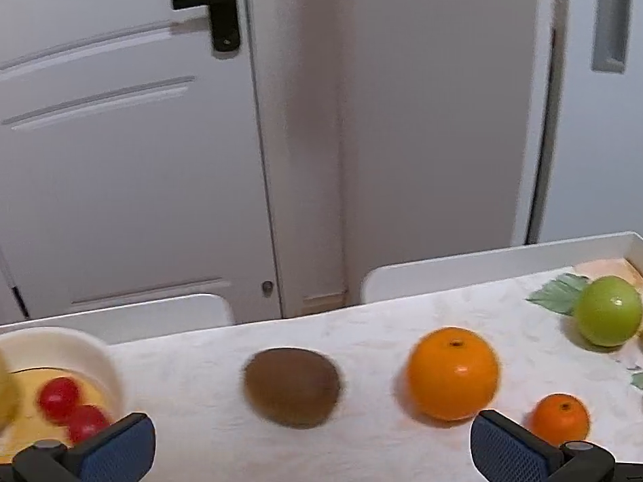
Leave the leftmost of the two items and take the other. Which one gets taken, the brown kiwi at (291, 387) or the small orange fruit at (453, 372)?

The small orange fruit

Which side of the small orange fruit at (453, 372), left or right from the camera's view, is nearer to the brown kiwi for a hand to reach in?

Left

